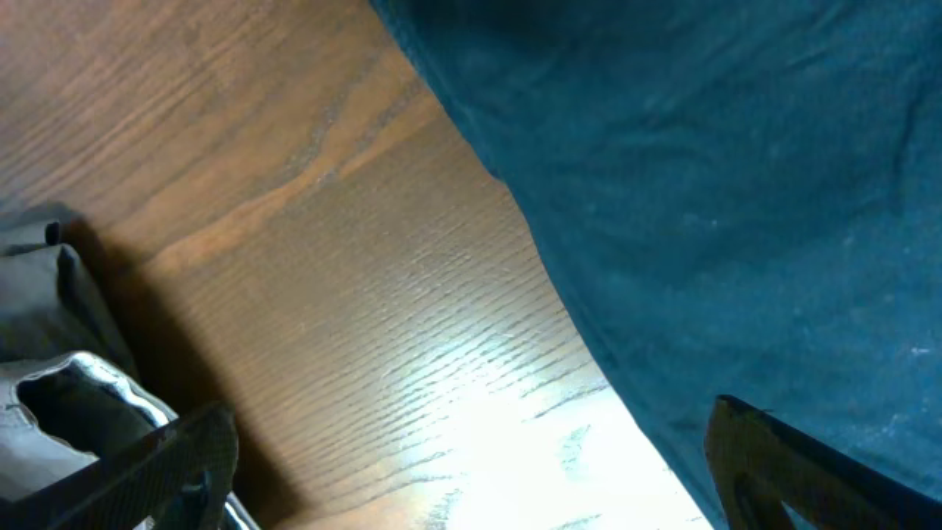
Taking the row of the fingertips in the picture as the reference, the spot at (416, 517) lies below it.
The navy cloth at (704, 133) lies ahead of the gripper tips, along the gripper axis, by 15.4 centimetres.
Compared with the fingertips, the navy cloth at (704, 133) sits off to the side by 10.9 centimetres to the right.
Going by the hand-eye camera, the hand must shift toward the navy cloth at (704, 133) up.
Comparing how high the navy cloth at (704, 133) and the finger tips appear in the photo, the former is higher.
